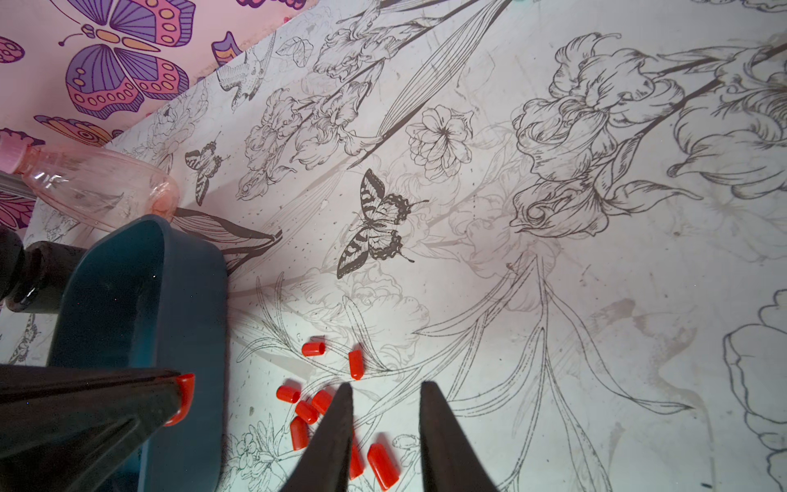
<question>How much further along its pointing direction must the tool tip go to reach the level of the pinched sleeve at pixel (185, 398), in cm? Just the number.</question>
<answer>1.9</answer>
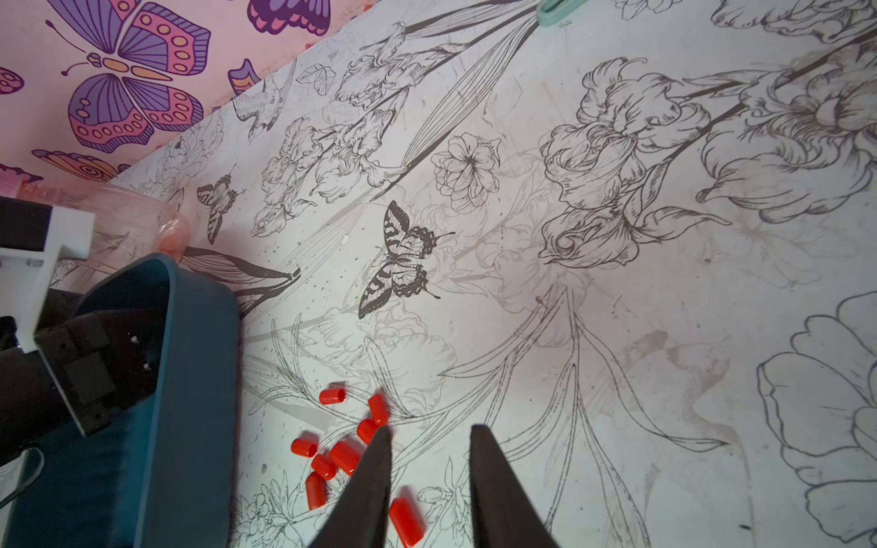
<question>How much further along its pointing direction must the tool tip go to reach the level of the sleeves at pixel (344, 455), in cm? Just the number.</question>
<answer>6.5</answer>
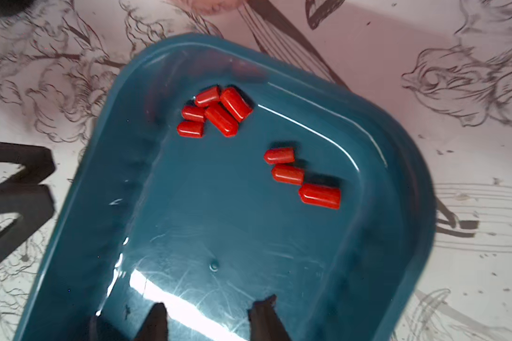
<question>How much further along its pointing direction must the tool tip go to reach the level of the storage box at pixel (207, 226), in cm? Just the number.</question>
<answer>10.9</answer>
